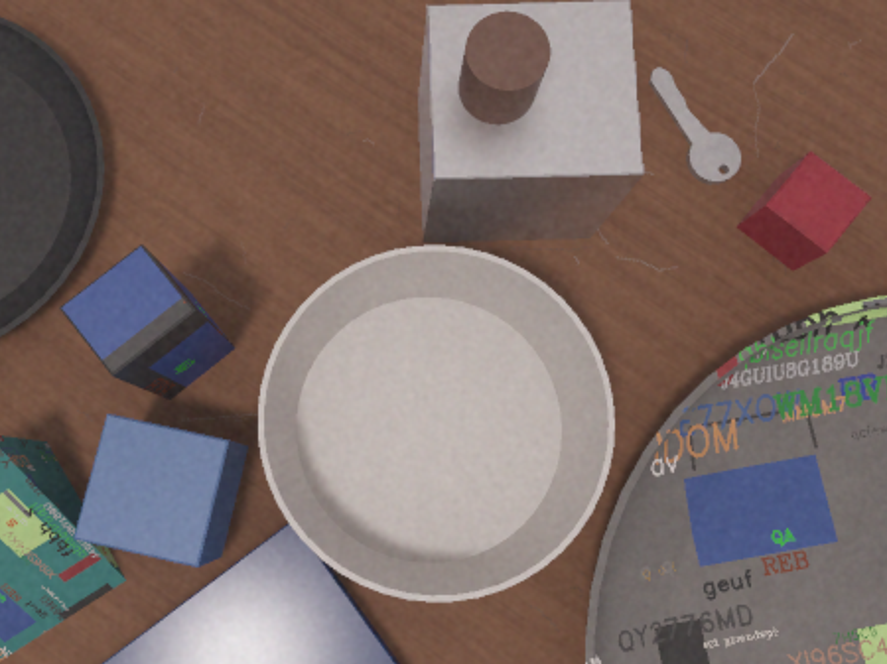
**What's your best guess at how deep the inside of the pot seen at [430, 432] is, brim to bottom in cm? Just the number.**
4.0

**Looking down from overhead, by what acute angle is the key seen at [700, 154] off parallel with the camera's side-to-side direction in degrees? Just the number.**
51

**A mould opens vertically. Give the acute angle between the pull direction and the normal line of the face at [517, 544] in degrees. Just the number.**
80

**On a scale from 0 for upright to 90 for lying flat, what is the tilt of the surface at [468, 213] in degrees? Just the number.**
0

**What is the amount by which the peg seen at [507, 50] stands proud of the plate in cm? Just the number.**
2.3

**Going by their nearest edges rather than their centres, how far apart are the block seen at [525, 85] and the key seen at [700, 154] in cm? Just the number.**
2.7

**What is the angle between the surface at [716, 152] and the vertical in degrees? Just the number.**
90

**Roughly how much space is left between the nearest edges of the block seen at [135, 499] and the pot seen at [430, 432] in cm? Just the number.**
1.1

